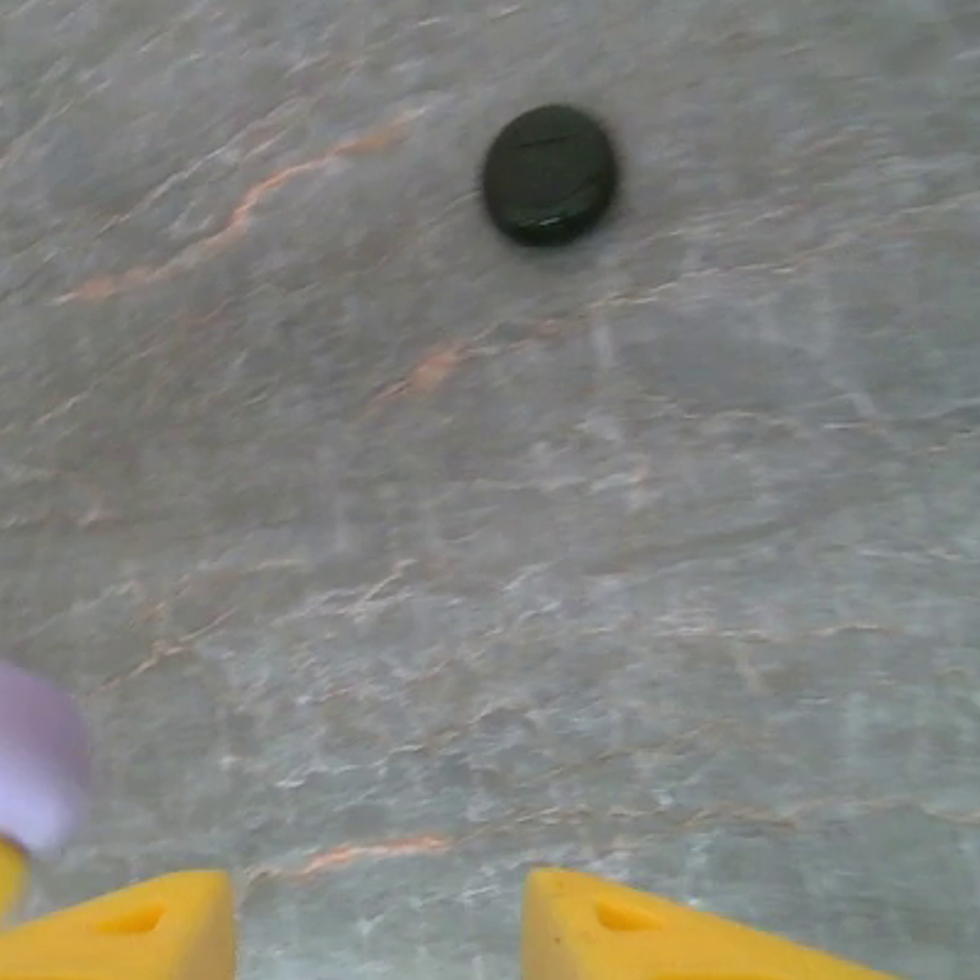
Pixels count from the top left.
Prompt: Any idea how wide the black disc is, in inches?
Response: 1.9in or so.

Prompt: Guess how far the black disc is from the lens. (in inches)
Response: The camera is 12.7in from the black disc.

